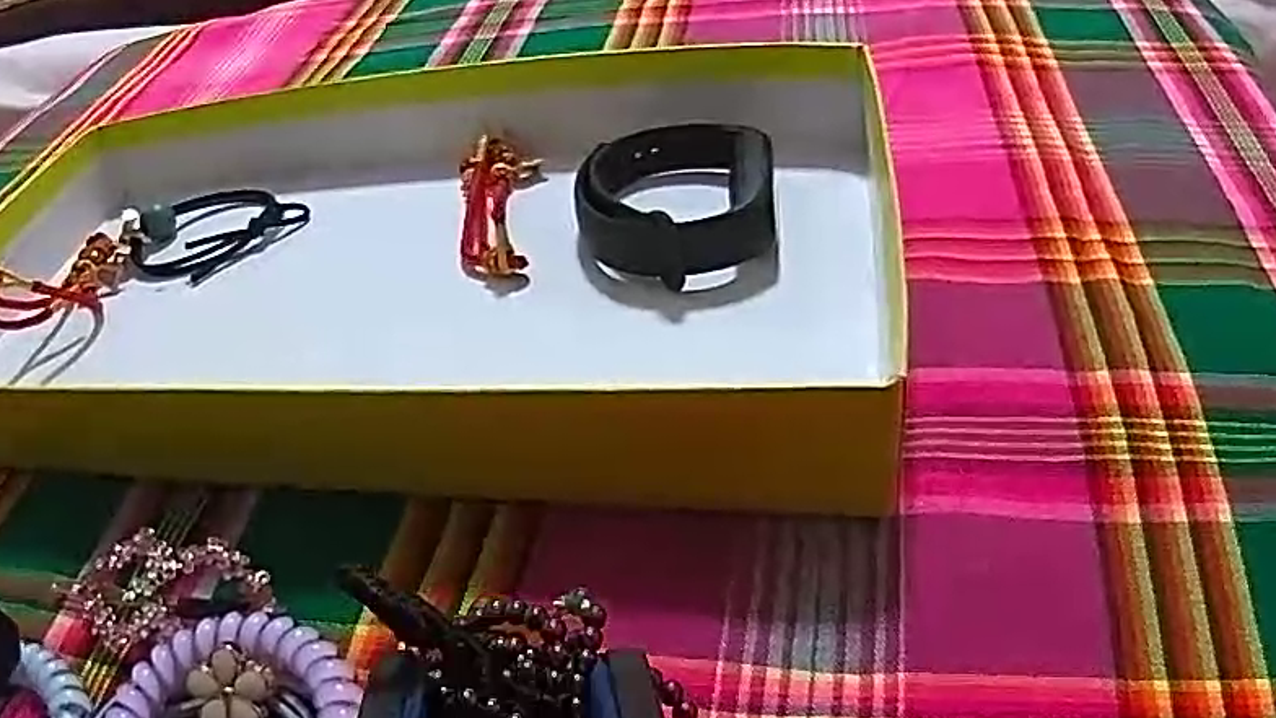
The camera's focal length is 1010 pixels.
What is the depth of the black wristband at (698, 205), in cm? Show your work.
Actual size ≈ 5.0 cm
Opposite edges: (577, 212), (774, 202)
Size in pixels = √((774 - 577)² + (212 - 202)²) = 197 px
Distance = focal length · actual size / size in pixels = 1010 · 5.0 / 197 = 25.6 cm
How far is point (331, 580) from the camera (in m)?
0.202
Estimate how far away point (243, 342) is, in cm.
26.9
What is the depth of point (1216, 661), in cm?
14.0
